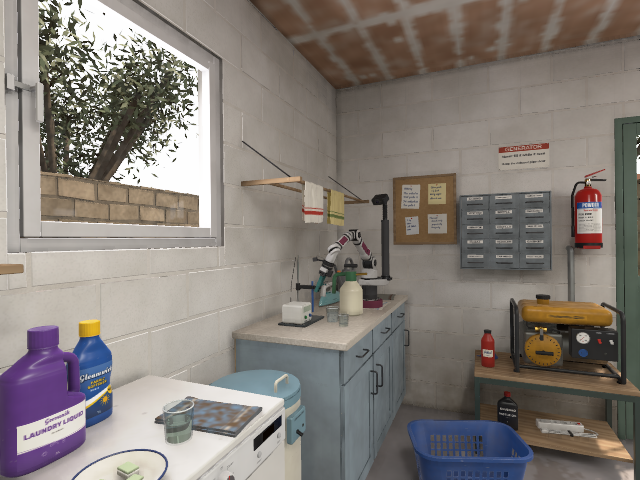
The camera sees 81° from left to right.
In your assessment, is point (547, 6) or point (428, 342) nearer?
point (547, 6)

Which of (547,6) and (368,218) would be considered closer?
(547,6)

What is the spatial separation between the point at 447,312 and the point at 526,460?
119.4cm

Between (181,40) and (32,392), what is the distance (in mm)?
1405

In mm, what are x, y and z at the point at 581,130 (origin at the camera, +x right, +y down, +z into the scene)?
(1767, -740, 2530)

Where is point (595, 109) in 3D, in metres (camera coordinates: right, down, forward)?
(1.839, -0.871, 2.499)

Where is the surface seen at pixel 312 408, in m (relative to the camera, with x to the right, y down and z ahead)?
(-0.034, 0.757, 1.681)

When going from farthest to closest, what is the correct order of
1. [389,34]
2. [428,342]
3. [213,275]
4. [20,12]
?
[428,342] > [389,34] > [213,275] > [20,12]

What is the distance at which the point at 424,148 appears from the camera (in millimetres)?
2933

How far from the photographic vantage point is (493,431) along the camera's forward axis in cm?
213.9

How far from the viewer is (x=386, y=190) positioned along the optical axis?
10.018ft

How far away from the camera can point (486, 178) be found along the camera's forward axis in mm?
2761

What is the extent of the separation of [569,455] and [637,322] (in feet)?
3.12

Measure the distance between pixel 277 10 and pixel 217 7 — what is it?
46.4 centimetres

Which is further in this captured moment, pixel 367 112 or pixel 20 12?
pixel 367 112

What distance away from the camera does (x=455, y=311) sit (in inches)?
112.18

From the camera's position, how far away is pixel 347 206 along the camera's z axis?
3.19 meters

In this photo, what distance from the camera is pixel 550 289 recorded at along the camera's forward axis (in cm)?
260.5

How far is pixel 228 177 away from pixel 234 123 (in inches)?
11.20

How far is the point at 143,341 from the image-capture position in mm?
1358

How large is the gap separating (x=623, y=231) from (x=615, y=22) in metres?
1.29

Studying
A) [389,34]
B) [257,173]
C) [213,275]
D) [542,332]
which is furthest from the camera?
[389,34]

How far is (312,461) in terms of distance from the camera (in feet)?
5.52
